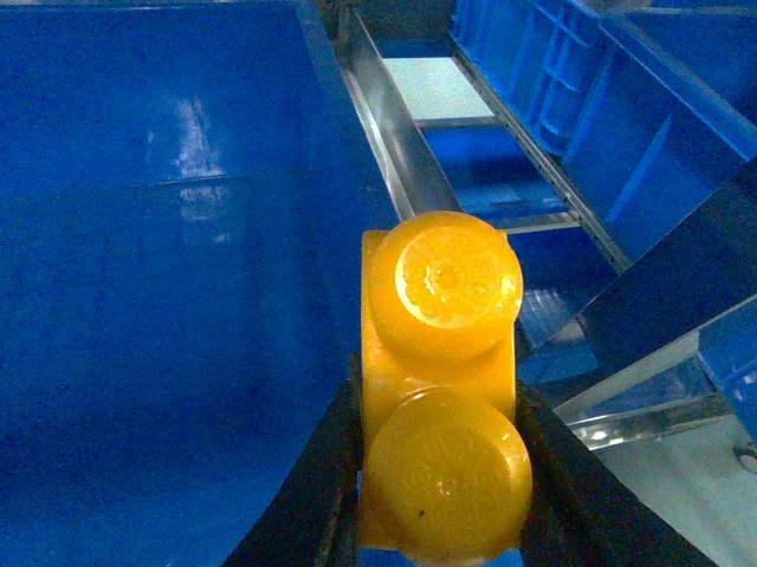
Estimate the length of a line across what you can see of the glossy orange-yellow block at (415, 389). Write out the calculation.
True span: about 2.8 cm
Edge pixels: (363, 389), (513, 389)
Span in pixels = 513 - 363 = 150 px
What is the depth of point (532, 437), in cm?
8.2
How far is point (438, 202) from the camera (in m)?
0.494
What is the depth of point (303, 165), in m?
0.463
